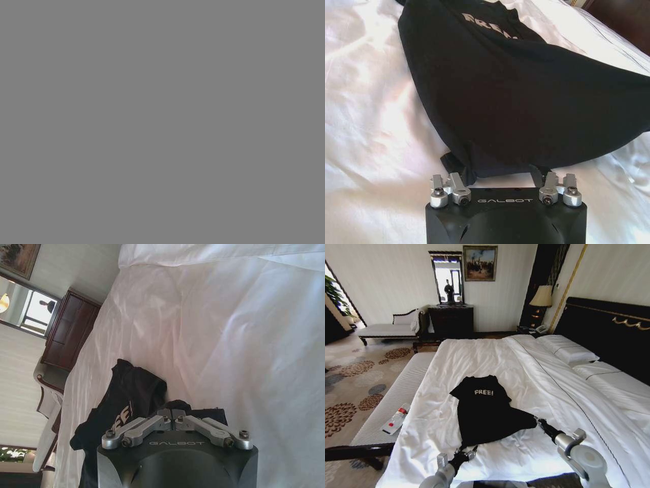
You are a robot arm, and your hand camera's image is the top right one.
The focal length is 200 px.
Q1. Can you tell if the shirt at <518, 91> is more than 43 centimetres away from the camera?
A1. No

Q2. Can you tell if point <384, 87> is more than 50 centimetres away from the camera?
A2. No

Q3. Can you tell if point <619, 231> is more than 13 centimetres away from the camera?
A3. Yes

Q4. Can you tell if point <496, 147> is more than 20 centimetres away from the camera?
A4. Yes

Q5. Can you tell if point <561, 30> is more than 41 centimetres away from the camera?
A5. Yes

